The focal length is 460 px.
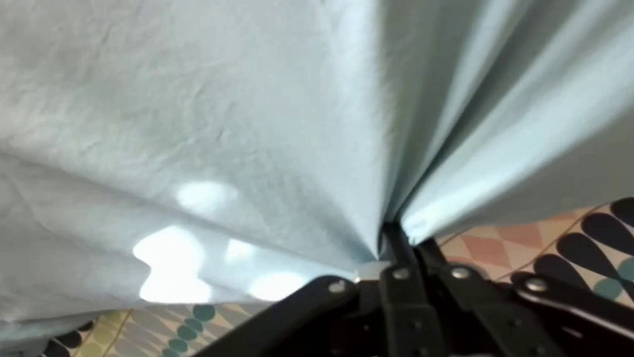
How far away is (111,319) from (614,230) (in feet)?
1.15

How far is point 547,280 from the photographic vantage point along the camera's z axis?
0.396ft

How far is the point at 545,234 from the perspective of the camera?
0.842 feet

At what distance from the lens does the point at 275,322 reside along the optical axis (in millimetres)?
105

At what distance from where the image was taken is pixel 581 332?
0.351 feet

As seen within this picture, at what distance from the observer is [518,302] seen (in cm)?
11.2

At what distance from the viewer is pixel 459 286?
12.0 centimetres

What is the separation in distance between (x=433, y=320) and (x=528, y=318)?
0.068 ft

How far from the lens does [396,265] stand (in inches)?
5.17

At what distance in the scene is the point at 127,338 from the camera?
14.34 inches

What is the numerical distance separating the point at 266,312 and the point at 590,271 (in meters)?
0.22

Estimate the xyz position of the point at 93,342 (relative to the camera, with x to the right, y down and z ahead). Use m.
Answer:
(-0.183, 0.135, 0.375)

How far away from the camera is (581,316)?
10.6cm

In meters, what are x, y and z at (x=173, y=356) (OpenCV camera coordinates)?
(-0.114, 0.141, 0.361)

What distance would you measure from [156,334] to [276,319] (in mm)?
288

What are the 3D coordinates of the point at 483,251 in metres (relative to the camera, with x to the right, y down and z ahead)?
(0.097, 0.043, 0.265)

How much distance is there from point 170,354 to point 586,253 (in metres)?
0.30
